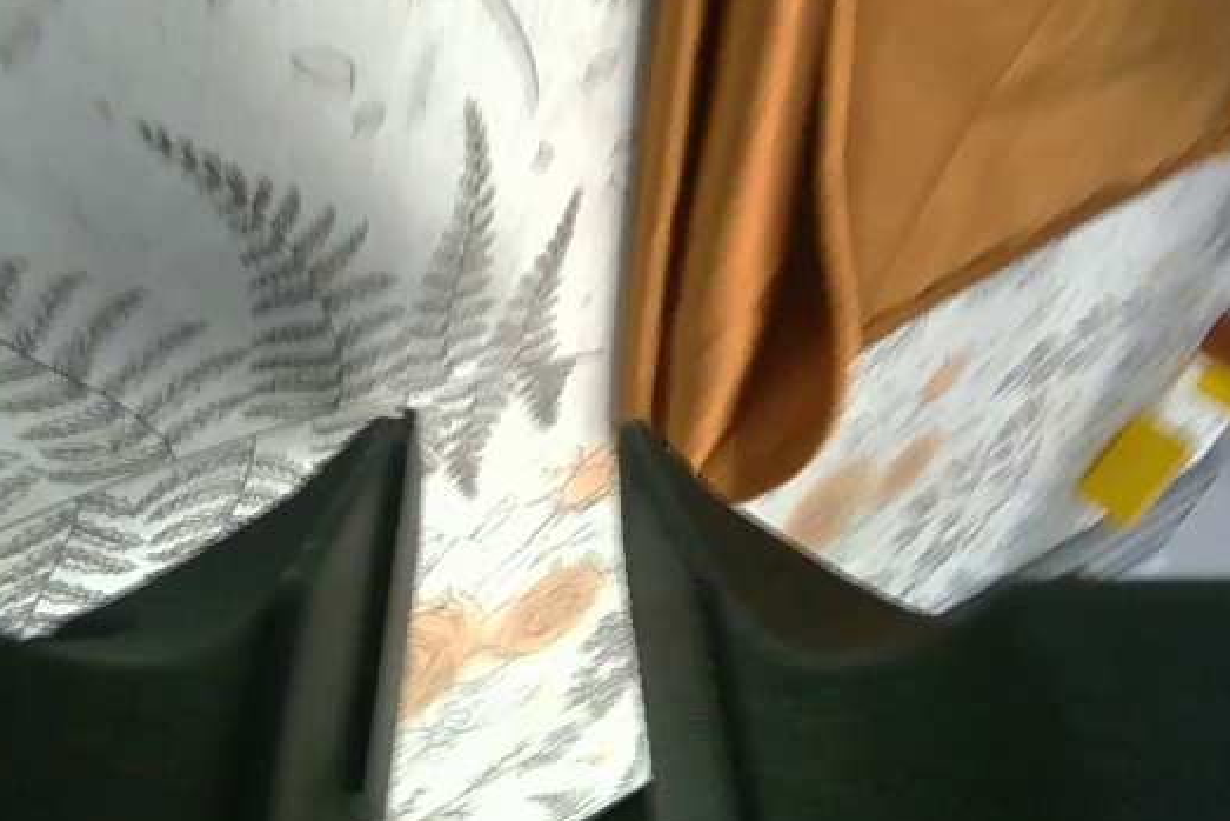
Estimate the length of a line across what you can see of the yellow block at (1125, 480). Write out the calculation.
True size ≈ 4.4 cm
Edges: (1103, 506), (1167, 433)
Apparent size = √((1167 - 1103)² + (506 - 433)²) = 97 px
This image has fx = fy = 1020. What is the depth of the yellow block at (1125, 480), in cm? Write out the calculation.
Distance from the camera = focal length · true size / apparent size = 1020 · 4.4 / 97 = 46.3 cm
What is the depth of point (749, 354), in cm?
18.1
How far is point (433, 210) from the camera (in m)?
0.14
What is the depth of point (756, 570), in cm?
8.7
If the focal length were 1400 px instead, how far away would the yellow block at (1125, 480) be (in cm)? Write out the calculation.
Distance from the camera = focal length · true size / apparent size = 1400 · 4.4 / 97 = 63.5 cm
